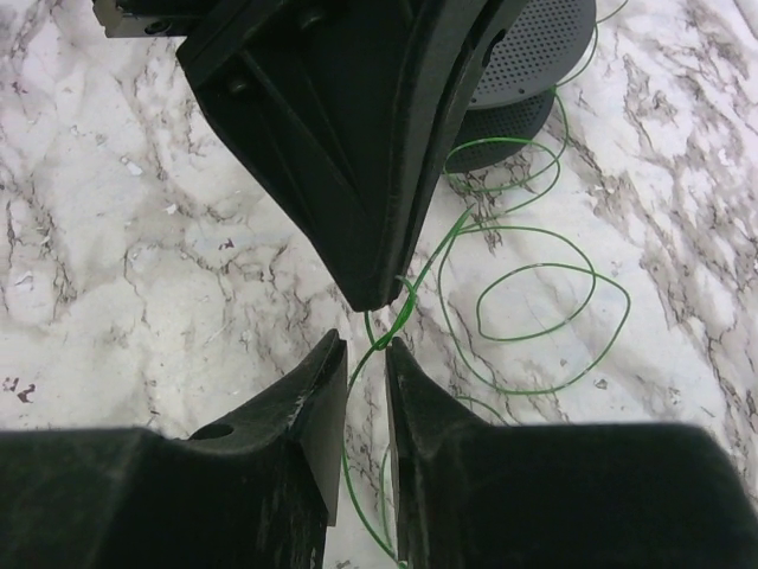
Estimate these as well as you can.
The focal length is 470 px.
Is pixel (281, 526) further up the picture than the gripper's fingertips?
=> no
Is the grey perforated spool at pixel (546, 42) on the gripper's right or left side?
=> right
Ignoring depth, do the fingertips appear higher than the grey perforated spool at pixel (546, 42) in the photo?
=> no
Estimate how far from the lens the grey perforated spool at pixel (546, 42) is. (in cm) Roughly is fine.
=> 28
